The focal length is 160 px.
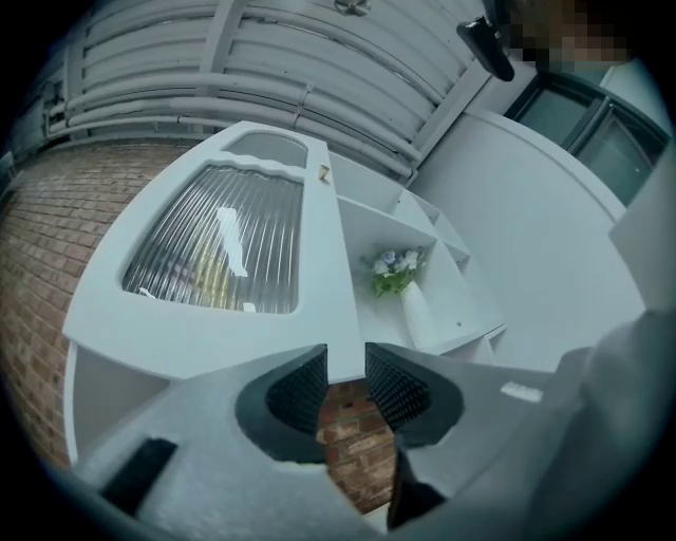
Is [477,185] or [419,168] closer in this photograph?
[477,185]

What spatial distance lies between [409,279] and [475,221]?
87.2 centimetres

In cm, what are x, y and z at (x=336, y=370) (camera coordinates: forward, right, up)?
(12.7, -0.4, -9.0)

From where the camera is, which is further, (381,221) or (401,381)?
(381,221)

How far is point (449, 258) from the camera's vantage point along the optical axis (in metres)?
0.453

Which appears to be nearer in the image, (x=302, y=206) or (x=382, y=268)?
(x=302, y=206)

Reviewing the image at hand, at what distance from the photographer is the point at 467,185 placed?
2.989ft

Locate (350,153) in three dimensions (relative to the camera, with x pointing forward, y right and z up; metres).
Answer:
(1.057, 0.069, 0.872)

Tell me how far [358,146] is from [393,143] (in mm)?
265

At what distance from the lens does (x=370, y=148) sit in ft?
3.298

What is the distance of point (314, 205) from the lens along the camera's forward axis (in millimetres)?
228

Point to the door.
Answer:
(316, 264)

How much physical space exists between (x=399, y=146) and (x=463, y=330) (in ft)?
4.144

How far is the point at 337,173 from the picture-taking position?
578 millimetres

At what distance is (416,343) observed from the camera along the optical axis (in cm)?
38.2

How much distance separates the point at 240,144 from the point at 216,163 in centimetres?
13.3

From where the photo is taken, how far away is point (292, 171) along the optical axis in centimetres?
25.9

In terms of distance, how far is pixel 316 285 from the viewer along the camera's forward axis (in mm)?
142
